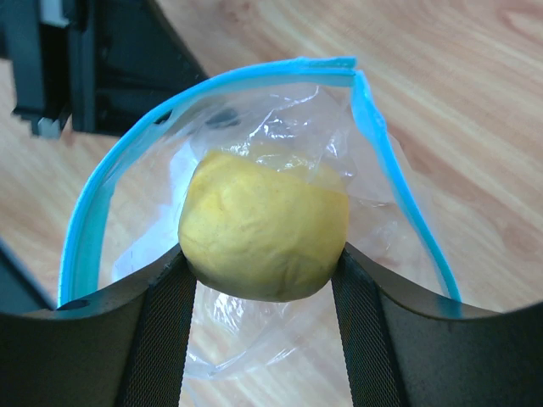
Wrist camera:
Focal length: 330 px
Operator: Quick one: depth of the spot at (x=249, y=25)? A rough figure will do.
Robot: In camera coordinates, the spot at (x=249, y=25) has a depth of 23 cm.
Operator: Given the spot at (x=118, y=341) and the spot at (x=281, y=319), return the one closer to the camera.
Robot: Checking the spot at (x=118, y=341) against the spot at (x=281, y=319), the one with less depth is the spot at (x=118, y=341).
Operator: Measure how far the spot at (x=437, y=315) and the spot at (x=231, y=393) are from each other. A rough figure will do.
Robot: The 3D distance between the spot at (x=437, y=315) and the spot at (x=231, y=393) comes to 21 cm.
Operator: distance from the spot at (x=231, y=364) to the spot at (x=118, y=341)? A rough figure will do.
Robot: The distance separating the spot at (x=231, y=364) and the spot at (x=118, y=341) is roughly 18 cm.
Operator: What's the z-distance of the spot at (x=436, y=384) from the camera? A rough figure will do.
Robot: From where the picture was taken, the spot at (x=436, y=384) is about 6 cm away.
